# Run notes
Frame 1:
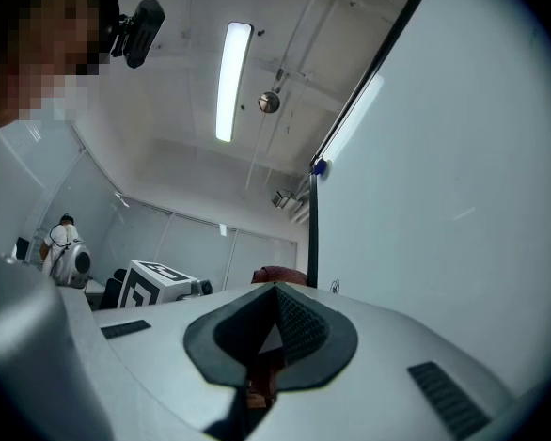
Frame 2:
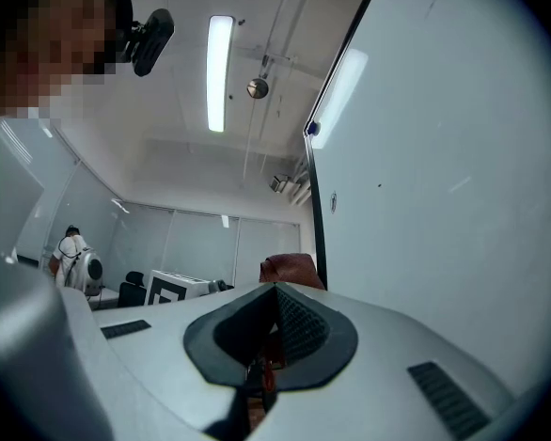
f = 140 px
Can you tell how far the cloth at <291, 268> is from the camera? 0.18 m.
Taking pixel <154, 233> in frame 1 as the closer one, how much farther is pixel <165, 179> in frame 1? 0.38 m.
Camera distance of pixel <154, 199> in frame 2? 2.23 m.
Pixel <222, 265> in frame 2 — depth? 2.26 m.
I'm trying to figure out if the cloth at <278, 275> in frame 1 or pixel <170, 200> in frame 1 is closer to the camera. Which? The cloth at <278, 275> in frame 1.
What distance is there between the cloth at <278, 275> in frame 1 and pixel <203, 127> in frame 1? 3.02 m.
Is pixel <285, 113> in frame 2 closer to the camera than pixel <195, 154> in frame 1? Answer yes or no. Yes.
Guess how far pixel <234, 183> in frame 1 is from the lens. 2.84 m.
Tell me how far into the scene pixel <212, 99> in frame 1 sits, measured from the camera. 1.68 m.
